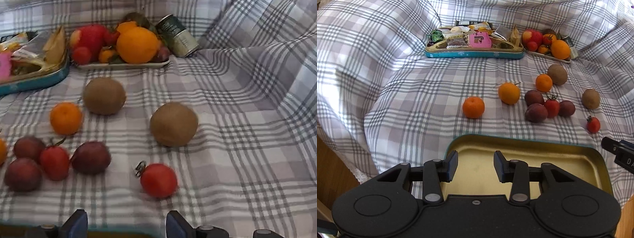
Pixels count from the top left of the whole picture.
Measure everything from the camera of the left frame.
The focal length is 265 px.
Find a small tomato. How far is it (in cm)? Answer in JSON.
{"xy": [158, 180], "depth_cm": 24.9}
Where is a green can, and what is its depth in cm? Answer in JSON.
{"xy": [177, 39], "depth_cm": 51.1}
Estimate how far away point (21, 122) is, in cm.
36.9
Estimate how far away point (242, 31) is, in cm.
42.2
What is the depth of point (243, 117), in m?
0.345
